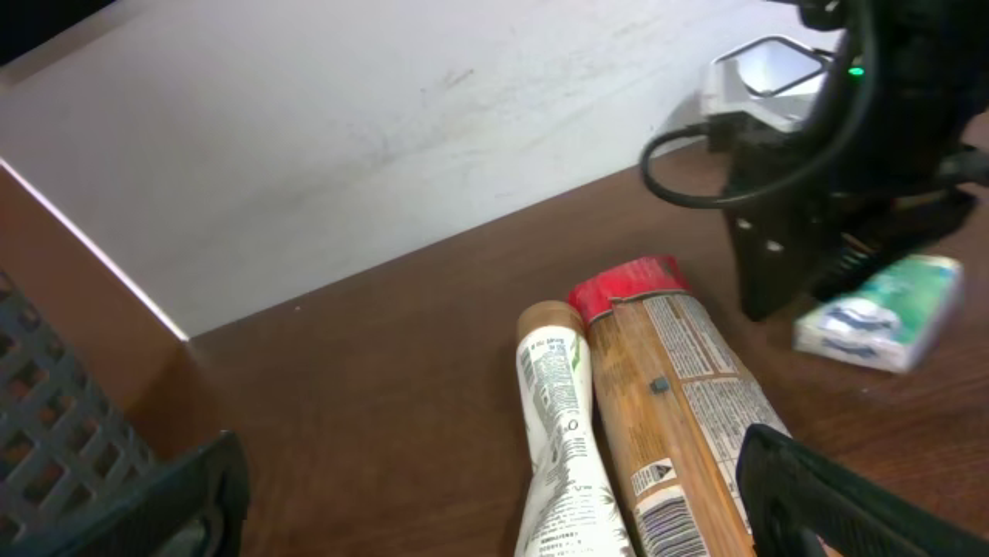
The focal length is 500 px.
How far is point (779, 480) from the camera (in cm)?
8.3
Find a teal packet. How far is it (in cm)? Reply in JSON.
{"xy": [881, 311], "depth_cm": 25.4}
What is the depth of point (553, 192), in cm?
61.5
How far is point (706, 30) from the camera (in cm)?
52.2
